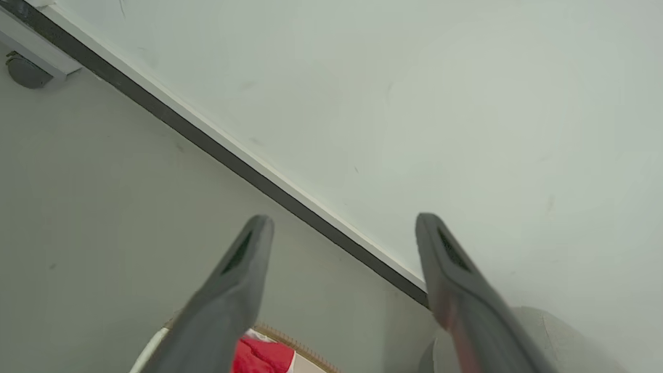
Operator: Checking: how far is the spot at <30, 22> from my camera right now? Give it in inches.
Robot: ~25.9 in
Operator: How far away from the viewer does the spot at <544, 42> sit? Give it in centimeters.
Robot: ~59.1 cm
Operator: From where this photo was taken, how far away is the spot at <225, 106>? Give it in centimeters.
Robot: ~73.7 cm
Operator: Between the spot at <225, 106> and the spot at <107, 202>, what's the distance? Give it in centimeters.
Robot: ~29.0 cm
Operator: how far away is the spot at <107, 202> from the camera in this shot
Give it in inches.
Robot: ~22.9 in
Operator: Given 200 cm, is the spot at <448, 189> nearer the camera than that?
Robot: Yep
